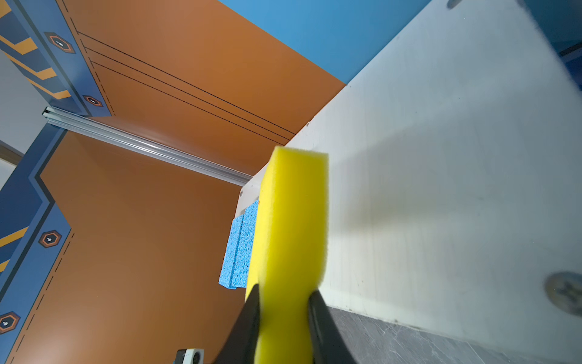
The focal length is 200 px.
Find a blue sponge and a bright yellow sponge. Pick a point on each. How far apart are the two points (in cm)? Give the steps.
Blue sponge: pixel (225, 278), depth ~ 37.2 cm
Bright yellow sponge: pixel (289, 244), depth ~ 7.9 cm
Difference in the image plane ~ 18.5 cm
Depth difference = 37.2 - 7.9 = 29.3 cm
Straight-line distance = sqrt(difference in the image plane**2 + depth difference**2) = sqrt(18.5**2 + 29.3**2) = 34.7 cm
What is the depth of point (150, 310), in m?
0.66
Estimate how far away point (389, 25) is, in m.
0.29
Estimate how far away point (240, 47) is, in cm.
35.9
